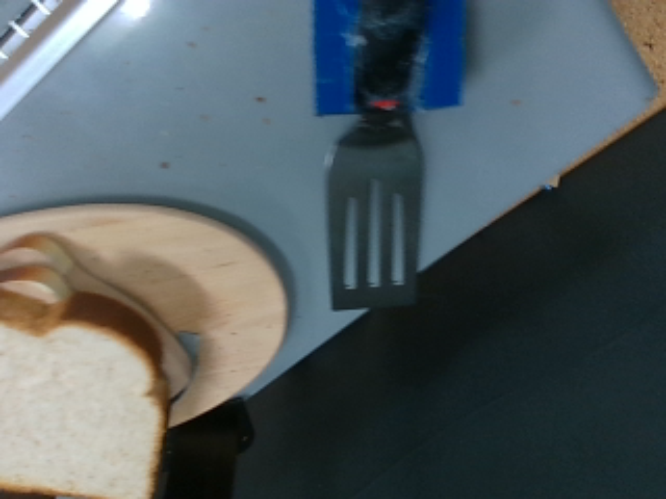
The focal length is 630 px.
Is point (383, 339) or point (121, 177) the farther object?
point (383, 339)

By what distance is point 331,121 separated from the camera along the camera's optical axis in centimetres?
26.7

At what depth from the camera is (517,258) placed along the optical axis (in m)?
0.503

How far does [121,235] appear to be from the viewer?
0.876ft

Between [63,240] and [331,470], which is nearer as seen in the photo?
[63,240]

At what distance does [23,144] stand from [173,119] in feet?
0.204

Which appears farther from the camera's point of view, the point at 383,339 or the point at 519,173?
the point at 383,339

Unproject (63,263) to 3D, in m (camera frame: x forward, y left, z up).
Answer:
(0.258, 0.112, -0.007)

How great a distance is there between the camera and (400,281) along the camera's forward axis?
30.8cm

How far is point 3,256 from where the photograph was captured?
0.250m

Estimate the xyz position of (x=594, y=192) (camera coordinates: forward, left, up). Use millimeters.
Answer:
(497, -195, 42)

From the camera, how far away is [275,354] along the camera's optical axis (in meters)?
0.307

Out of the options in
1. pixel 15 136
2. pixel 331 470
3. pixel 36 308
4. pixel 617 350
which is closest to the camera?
pixel 36 308

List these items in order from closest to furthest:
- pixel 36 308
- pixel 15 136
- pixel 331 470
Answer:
pixel 36 308
pixel 15 136
pixel 331 470

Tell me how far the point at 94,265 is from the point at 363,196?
0.390 ft

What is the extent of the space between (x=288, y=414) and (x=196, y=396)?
10.05 inches

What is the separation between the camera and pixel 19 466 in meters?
0.266

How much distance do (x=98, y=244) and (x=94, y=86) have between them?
2.52 inches

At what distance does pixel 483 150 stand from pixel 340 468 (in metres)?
0.294

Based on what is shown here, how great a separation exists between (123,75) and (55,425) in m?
0.142

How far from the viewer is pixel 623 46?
265 millimetres

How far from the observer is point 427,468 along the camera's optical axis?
42.7 centimetres

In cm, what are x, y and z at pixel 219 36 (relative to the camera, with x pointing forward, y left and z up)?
(24.8, 4.8, 8.2)
